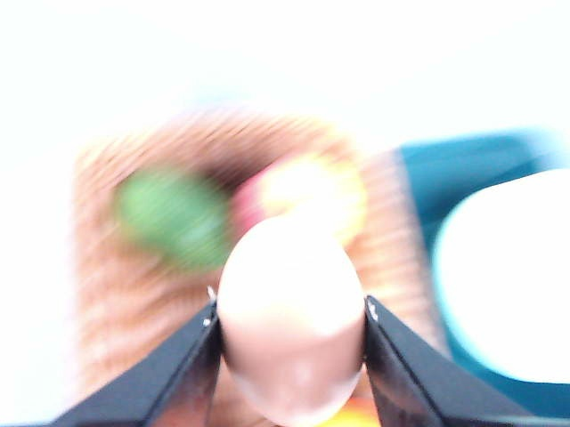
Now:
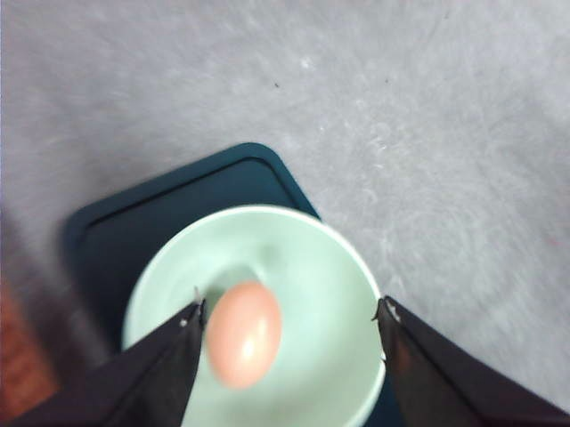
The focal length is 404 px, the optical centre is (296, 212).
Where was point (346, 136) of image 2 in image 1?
out of view
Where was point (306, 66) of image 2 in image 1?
out of view
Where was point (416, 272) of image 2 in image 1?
out of view
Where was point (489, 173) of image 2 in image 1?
out of view
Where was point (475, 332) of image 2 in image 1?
out of view
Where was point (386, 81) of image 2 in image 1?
out of view
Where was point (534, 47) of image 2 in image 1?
out of view
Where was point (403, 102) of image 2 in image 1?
out of view
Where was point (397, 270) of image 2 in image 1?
out of view
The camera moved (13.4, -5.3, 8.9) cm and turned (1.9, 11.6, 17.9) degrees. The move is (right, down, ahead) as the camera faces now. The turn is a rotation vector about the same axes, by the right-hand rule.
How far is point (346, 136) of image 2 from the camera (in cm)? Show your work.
In image 1: out of view, so can't triangulate
Depth by eye ≈ 35.3 cm
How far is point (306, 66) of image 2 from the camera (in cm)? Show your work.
In image 1: out of view, so can't triangulate
Depth by eye ≈ 37.4 cm
